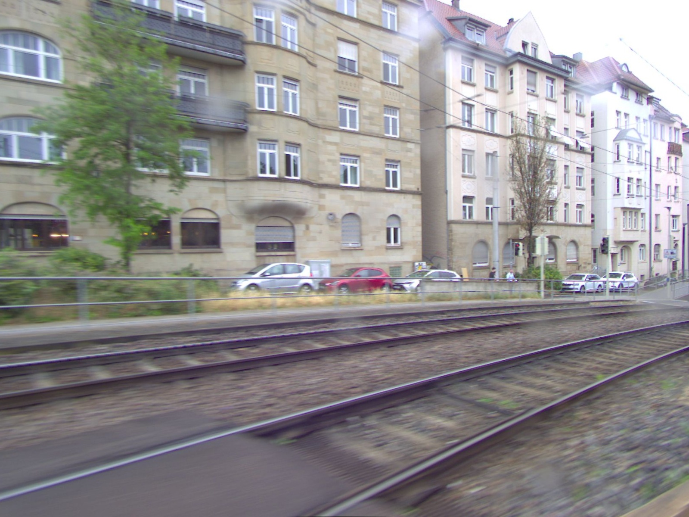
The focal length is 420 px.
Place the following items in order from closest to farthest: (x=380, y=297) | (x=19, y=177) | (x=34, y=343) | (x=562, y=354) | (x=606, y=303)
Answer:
1. (x=34, y=343)
2. (x=562, y=354)
3. (x=380, y=297)
4. (x=19, y=177)
5. (x=606, y=303)

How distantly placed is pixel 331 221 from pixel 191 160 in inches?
335

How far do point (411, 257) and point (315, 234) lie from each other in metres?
7.51

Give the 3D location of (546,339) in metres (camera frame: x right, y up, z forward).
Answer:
(4.64, -1.79, 9.77)

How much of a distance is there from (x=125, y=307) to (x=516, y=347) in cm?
884

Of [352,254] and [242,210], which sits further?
[352,254]

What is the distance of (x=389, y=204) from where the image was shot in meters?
27.8

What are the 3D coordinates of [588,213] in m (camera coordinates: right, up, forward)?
(28.32, 5.05, 49.31)

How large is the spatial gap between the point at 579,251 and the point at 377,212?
2418 centimetres

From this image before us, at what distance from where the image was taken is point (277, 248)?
23816 millimetres

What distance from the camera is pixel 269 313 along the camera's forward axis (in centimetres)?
1137

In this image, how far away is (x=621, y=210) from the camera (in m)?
43.9

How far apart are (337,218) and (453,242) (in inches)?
396

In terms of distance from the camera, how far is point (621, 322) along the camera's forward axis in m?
13.8

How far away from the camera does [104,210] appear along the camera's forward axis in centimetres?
1579

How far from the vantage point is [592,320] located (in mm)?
13597

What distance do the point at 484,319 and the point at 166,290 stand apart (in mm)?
9459

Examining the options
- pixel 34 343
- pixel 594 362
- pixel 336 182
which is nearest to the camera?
pixel 34 343

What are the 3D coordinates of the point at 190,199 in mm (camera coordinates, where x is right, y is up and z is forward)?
(-7624, 2803, 21037)

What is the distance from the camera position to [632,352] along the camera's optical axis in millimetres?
8994

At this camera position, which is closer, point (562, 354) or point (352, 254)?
point (562, 354)

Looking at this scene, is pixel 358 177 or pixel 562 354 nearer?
pixel 562 354

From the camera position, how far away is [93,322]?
30.7ft
